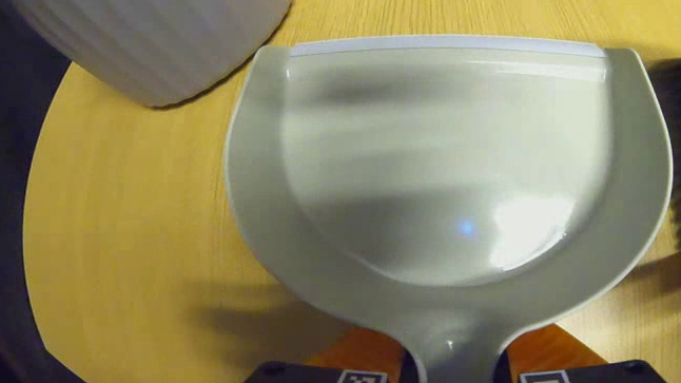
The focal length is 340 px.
<question>Depth to the spot at pixel (461, 273), please.</question>
<answer>about 5.0 inches</answer>
<question>Need the camera-distance difference: the spot at pixel (397, 338) minus the spot at pixel (252, 379).</question>
<answer>about 0.9 inches</answer>
<question>does the spot at pixel (319, 100) exceed 12 inches in distance from the camera</question>
<answer>no</answer>
